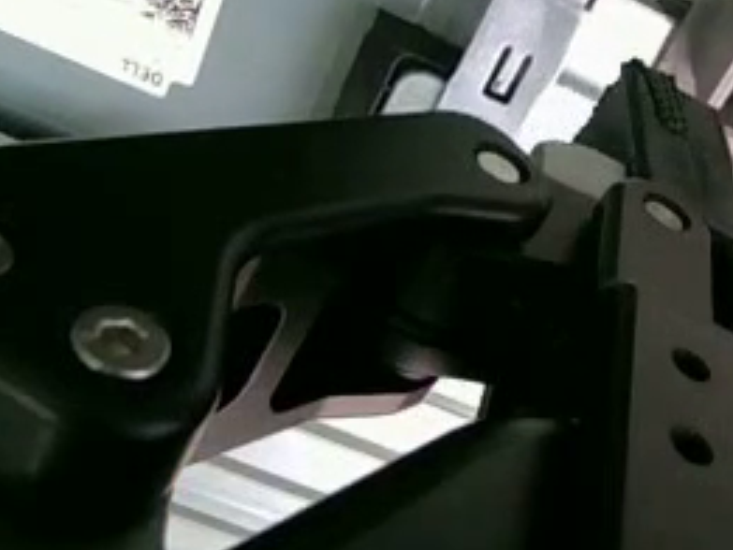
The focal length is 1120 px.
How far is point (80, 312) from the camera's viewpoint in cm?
8.4

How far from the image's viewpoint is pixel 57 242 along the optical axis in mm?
89

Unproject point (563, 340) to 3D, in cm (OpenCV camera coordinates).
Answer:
(2.0, 0.7, 11.2)

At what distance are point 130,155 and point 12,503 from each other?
32mm

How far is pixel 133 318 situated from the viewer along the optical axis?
0.084 m

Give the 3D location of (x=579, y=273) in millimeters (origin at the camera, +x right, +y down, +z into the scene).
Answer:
(22, 0, 112)

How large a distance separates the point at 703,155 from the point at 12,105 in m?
0.150

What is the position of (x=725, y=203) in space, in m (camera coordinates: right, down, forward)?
(0.044, -0.009, 0.133)

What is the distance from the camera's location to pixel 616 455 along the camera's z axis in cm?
8.1

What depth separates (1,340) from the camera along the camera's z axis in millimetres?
79

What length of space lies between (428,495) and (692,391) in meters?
0.025

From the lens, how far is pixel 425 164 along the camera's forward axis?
113mm

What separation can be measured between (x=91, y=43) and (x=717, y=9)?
21.1 cm

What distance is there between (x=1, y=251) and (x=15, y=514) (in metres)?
0.019

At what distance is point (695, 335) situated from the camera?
0.322ft

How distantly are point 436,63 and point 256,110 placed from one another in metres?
0.042

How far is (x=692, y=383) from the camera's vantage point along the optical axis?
0.092 m

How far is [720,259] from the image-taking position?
126 mm
